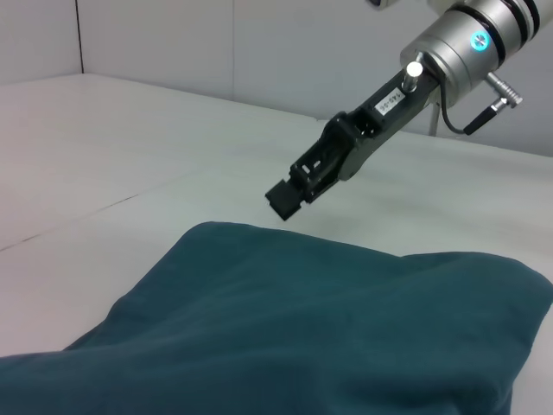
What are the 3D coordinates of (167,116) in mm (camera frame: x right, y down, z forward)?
(-170, -156, 863)

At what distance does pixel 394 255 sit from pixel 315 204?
124 millimetres

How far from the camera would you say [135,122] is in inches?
32.24

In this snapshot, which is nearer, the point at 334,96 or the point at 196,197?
the point at 196,197

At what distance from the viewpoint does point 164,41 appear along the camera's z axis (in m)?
1.038

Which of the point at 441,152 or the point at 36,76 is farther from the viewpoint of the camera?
the point at 36,76

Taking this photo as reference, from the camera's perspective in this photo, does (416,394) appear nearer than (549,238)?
Yes

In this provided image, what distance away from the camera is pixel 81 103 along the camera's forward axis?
35.86 inches

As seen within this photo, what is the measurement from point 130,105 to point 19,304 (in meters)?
0.612

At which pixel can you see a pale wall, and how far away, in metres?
(259, 43), 0.943 metres

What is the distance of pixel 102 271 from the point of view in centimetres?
40.7

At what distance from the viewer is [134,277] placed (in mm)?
401

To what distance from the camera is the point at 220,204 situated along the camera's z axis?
541mm

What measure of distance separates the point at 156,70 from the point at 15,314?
80.2cm

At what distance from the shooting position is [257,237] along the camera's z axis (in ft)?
1.513

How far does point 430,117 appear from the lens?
0.840 meters

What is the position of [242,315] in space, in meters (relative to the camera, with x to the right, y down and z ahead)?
(-0.019, 0.070, 0.355)

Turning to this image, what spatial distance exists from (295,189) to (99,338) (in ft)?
0.566
